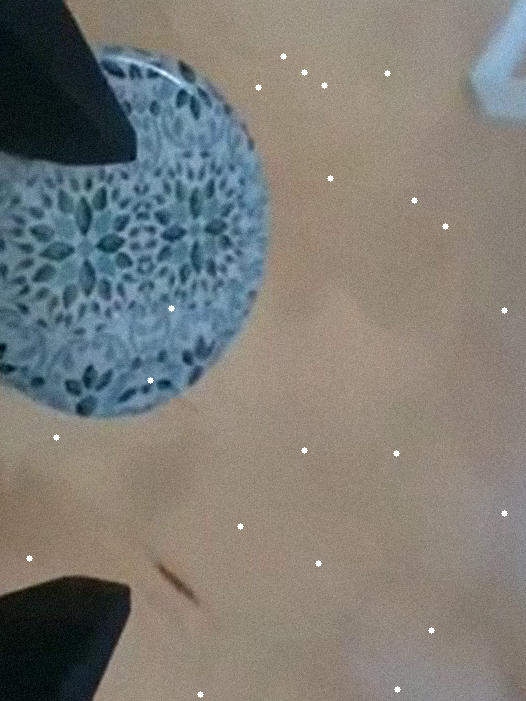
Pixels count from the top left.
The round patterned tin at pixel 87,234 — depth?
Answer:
Somewhere near 0.115 meters.
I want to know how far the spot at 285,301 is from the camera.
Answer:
0.216 meters or so.
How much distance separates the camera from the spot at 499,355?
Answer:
It's roughly 0.316 meters from the lens.
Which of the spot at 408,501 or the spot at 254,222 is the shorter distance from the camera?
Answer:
Pretty sure it's the spot at 254,222.
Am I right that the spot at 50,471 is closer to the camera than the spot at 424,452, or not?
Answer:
Yes
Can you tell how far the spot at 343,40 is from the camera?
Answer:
It's roughly 0.207 meters from the lens.
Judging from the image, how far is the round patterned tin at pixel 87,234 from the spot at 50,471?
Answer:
The distance is about 0.078 meters.
